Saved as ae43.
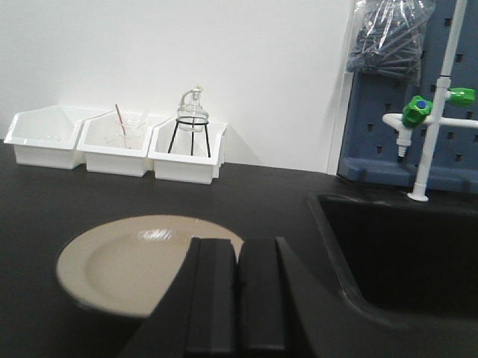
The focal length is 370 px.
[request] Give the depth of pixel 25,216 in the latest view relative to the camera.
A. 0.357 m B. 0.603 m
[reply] B.
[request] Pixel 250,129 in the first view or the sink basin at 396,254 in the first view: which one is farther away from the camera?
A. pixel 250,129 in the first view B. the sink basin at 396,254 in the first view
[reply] A.
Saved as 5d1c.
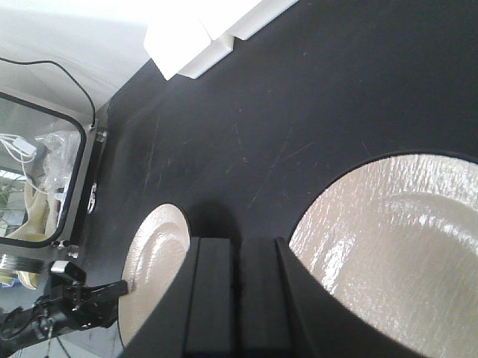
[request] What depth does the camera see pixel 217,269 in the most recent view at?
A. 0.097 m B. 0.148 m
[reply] A.
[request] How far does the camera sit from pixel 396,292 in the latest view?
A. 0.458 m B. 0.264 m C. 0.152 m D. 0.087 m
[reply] B.
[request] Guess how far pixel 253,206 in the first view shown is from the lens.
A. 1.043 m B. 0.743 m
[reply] B.
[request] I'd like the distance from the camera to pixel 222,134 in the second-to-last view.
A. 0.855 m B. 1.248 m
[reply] A.
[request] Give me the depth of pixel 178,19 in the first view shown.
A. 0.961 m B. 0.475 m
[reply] A.
